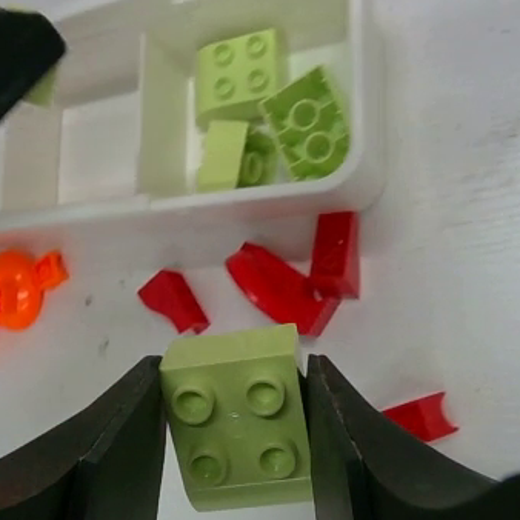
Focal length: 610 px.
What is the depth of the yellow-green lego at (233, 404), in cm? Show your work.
Real span ≈ 4.1 cm
Endpoints: (227, 334), (244, 507)
Span in the image = √((244 − 227)² + (507 − 334)²) = 174 px
Distance = focal length × real span / span in the image = 610 × 4.1 / 174 = 14.4 cm
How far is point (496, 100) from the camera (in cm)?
24.0
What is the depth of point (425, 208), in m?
0.25
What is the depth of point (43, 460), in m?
0.08
